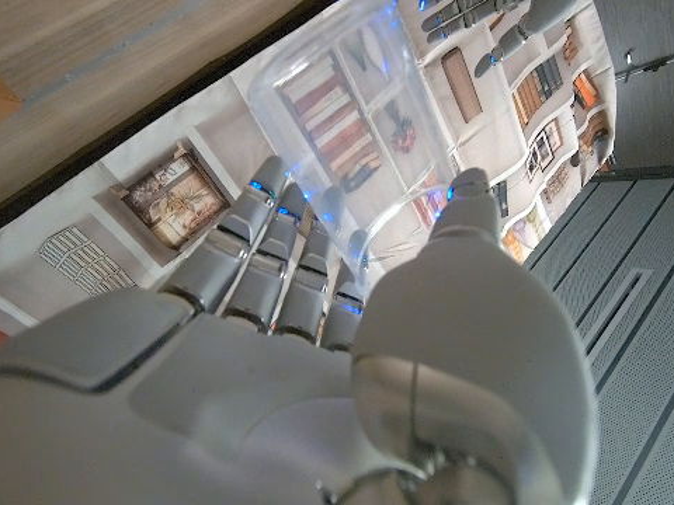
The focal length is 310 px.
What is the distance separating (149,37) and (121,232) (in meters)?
0.31

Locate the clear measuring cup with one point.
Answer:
(355, 129)

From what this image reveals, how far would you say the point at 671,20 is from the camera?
138.4 centimetres

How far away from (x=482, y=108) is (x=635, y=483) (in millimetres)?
1218

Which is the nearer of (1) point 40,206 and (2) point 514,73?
(1) point 40,206

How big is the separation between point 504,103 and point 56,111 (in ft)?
3.01

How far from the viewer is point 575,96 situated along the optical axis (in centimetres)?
96.5

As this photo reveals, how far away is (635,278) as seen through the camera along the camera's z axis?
142.6 cm

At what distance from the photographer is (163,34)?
0.37 m

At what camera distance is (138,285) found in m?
0.57

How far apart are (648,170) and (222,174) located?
2.42 m

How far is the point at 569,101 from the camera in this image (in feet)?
3.06

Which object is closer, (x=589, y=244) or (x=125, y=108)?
(x=125, y=108)

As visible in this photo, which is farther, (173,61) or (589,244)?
(589,244)

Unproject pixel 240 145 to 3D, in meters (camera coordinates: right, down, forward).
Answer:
(-0.176, -0.183, 0.590)

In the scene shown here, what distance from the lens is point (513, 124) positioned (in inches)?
33.28

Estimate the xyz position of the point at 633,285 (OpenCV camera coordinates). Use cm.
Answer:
(140.6, 14.5, 140.6)

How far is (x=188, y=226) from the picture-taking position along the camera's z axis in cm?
58.0
